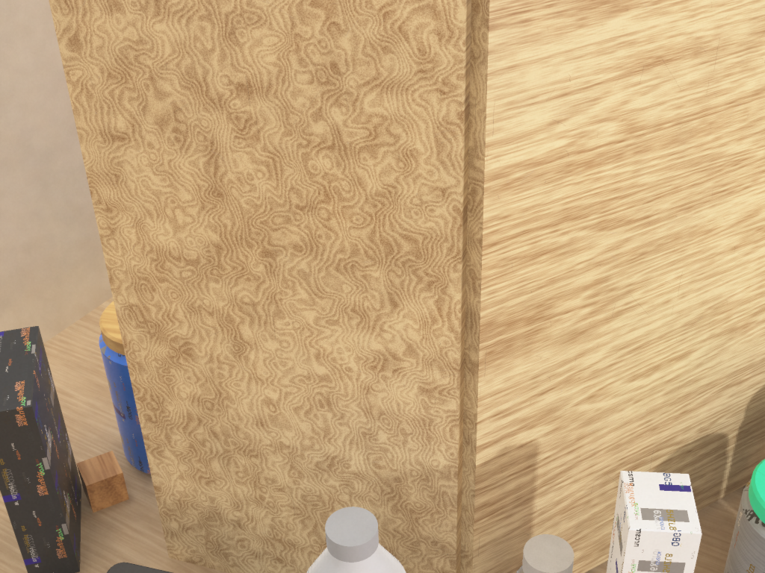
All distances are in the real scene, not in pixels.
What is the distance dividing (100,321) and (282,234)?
286 millimetres

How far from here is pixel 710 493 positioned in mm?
777

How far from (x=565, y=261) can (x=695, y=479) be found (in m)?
0.287

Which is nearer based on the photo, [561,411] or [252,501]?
[561,411]

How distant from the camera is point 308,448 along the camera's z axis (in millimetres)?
645

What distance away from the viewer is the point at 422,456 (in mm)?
616

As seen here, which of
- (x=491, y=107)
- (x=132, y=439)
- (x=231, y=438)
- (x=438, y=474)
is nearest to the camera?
(x=491, y=107)

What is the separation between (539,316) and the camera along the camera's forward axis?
56.8 cm

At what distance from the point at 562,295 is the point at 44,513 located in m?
0.405

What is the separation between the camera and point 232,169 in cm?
54.5

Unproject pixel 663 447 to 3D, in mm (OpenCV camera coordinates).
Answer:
(199, 114, 707)

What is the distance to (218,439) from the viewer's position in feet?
2.194

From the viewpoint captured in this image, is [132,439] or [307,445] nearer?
[307,445]

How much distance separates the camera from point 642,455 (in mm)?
698

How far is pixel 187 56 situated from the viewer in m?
0.516

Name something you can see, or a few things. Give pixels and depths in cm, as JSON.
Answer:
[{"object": "block", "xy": [102, 481], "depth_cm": 79.1}]

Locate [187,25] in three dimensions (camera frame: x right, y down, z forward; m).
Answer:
(-0.099, -0.133, 0.506)

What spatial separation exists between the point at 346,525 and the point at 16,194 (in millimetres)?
637
